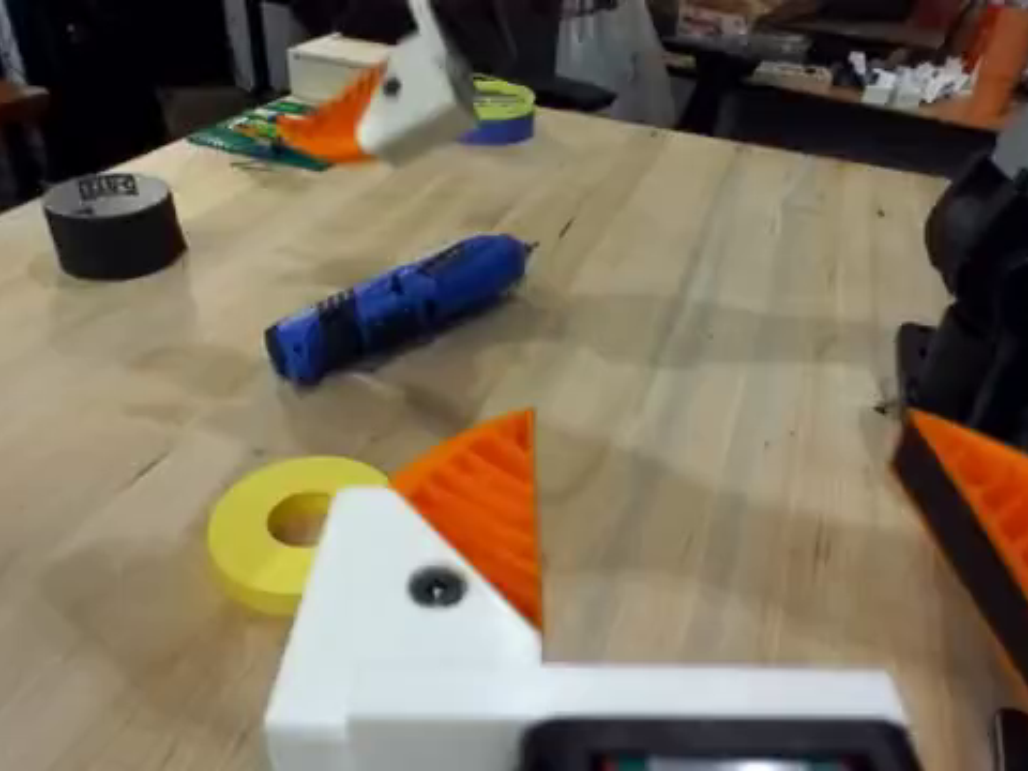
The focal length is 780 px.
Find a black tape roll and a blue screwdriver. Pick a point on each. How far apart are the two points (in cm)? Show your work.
Black tape roll: at (112, 221), depth ≈ 53.9 cm
Blue screwdriver: at (392, 311), depth ≈ 49.7 cm
Difference across the image ≈ 21.3 cm
Depth difference = 53.9 - 49.7 = 4.2 cm
Total distance = sqrt(difference across the image^2 + depth difference^2) = sqrt(21.3^2 + 4.2^2) = 21.7 cm
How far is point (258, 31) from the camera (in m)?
2.09
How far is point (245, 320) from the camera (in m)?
0.53
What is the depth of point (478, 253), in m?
0.55
